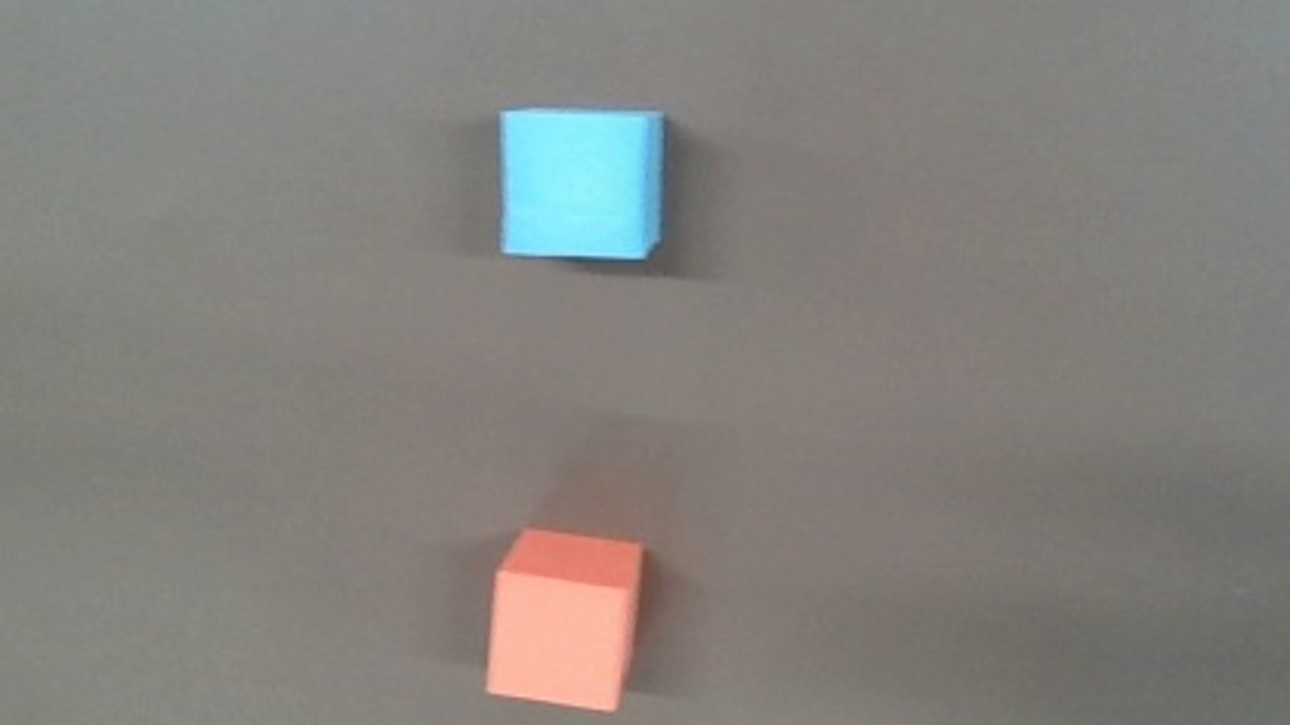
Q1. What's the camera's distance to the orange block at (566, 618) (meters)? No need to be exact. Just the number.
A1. 0.56

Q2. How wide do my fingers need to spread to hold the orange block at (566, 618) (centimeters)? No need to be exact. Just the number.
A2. 7

